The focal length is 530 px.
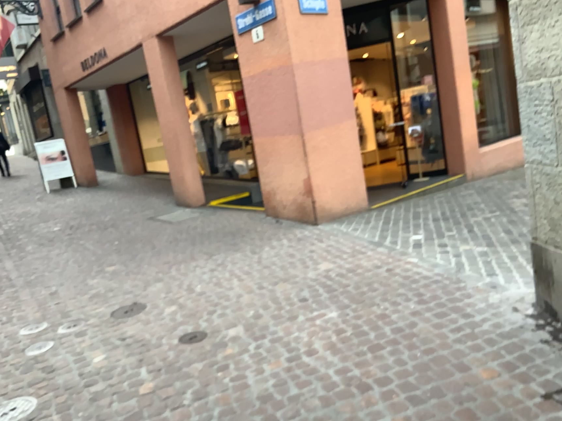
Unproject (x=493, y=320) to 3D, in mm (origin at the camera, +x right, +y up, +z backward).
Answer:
(1228, -638, -3088)

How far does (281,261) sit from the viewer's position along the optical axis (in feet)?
16.0

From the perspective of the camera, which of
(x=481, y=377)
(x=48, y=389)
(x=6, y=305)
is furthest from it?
(x=6, y=305)

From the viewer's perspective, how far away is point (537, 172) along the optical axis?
286cm

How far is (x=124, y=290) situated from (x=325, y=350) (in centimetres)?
235

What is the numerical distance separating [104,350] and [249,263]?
5.65 feet

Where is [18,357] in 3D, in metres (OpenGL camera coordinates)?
(-1.84, -1.03, -3.64)

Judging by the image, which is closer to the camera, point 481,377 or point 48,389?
point 481,377

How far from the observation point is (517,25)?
2.82 meters

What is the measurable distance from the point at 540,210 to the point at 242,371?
1.86m

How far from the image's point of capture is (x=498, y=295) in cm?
342

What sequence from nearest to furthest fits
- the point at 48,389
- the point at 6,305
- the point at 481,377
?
1. the point at 481,377
2. the point at 48,389
3. the point at 6,305

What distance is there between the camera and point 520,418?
222 cm

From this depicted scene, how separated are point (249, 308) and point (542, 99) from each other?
7.67ft

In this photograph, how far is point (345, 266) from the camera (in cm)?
447

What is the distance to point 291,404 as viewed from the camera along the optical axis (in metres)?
2.58

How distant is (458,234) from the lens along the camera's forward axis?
4.95 metres

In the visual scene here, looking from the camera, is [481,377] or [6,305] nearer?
[481,377]

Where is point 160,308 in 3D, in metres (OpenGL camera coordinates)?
(-0.95, -0.78, -4.17)

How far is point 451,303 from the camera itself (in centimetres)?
342

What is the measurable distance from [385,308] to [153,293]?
81.2 inches

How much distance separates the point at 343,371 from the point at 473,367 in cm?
65
